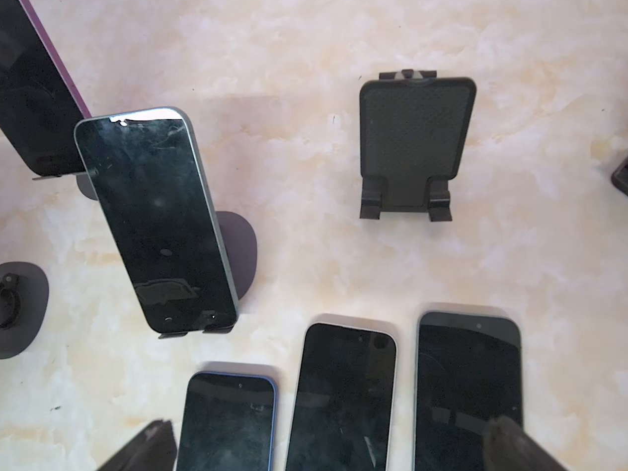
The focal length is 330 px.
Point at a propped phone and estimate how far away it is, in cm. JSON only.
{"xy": [139, 149], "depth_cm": 20.2}
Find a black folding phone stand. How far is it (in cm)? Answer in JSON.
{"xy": [414, 109], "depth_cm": 20.3}
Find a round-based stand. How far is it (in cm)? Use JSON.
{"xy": [0, 320], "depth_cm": 29.7}
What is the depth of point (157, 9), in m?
0.38
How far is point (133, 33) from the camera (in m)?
0.37
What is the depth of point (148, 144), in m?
0.20
